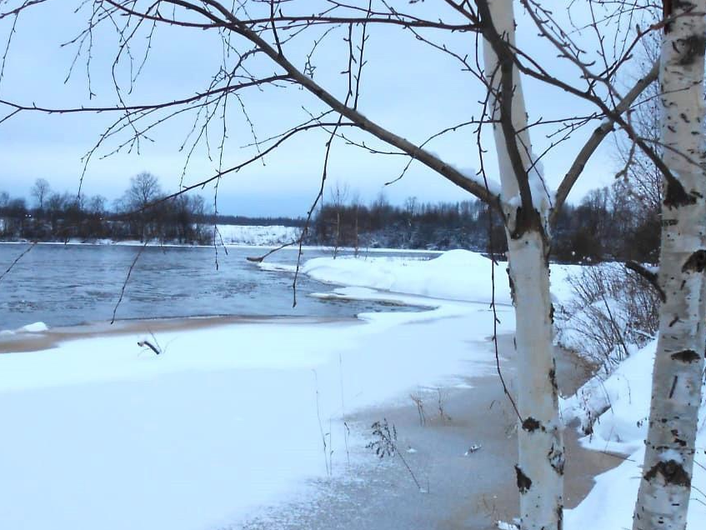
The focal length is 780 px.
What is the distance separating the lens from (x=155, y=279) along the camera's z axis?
31187 millimetres

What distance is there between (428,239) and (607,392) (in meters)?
21.4

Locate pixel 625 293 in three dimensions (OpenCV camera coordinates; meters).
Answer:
(4.15, 0.48, 12.89)

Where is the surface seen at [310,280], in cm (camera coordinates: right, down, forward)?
(-190, 70, 3418)

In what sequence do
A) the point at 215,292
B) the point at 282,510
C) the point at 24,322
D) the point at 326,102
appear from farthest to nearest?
the point at 215,292
the point at 24,322
the point at 282,510
the point at 326,102

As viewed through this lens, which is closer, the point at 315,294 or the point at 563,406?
the point at 563,406

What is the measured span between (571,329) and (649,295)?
8.46 feet

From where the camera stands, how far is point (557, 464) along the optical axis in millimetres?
1486

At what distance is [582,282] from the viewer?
15.6 metres

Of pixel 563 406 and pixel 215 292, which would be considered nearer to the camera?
pixel 563 406

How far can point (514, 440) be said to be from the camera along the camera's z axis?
778cm

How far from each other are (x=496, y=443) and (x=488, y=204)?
6290 millimetres

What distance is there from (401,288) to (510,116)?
90.8 feet

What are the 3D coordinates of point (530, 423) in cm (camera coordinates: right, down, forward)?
(32, 30, 150)

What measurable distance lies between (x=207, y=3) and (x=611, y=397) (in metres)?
7.48

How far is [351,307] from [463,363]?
10482 millimetres

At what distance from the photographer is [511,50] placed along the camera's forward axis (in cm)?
136

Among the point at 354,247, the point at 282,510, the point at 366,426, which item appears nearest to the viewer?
the point at 354,247

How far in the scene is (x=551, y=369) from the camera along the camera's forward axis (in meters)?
1.49

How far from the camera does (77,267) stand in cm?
3683

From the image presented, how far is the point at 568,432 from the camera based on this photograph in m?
8.17

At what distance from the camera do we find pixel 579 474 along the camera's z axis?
6.49 metres

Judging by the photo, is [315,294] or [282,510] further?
[315,294]
